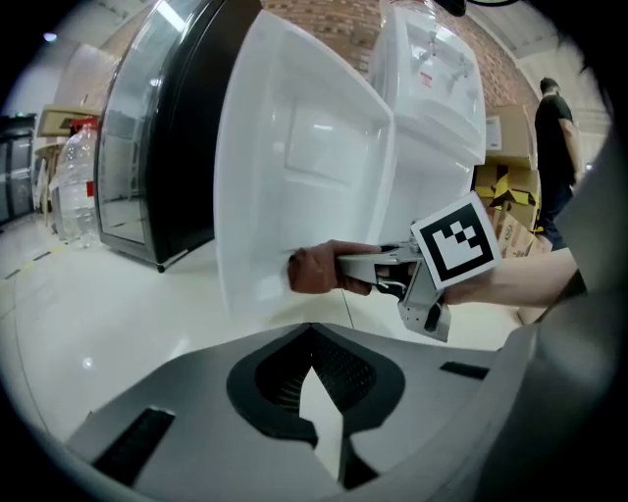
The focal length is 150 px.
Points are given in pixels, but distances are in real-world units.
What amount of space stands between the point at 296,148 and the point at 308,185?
5.3cm

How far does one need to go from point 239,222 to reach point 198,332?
21.2cm

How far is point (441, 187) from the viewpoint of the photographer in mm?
369

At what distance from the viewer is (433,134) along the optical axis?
0.751 feet

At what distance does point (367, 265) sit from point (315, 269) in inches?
2.82

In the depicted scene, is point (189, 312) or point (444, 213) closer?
point (444, 213)

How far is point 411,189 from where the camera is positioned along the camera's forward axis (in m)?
0.440

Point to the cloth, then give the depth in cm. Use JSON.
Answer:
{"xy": [316, 270], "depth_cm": 20.8}

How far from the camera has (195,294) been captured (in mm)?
238

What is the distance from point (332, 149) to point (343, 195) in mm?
83

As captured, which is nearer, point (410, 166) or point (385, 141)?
point (385, 141)

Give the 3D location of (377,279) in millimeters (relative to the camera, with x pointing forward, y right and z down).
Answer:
(174, 78, 37)

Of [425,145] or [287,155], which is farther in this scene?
[425,145]

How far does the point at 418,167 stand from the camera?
1.230ft

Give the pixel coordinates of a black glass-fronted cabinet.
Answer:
(148,138)

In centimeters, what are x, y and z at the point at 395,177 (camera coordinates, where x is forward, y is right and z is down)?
(42.8, 27.0, -24.2)

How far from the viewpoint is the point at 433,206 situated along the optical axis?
16.15 inches

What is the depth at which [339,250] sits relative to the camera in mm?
222

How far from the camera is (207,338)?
18.9 centimetres
